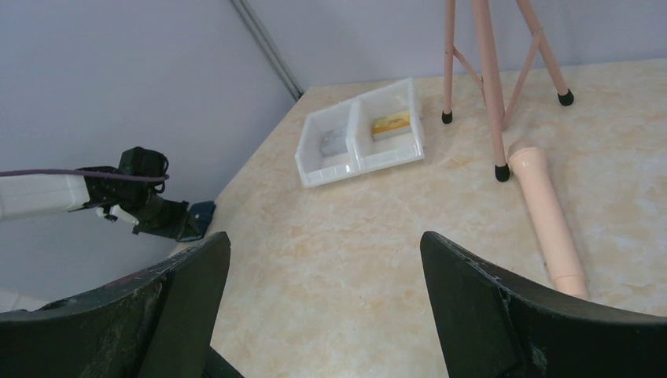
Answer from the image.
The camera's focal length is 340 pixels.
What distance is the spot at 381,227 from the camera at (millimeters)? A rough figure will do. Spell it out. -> Five hundred fifty-seven millimetres.
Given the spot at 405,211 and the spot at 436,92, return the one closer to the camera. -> The spot at 405,211.
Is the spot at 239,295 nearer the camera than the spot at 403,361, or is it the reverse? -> The spot at 403,361.
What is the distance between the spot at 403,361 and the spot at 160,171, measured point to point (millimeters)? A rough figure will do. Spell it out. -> Five hundred twelve millimetres.
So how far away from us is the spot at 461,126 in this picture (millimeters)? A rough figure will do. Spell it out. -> Six hundred twenty-six millimetres.
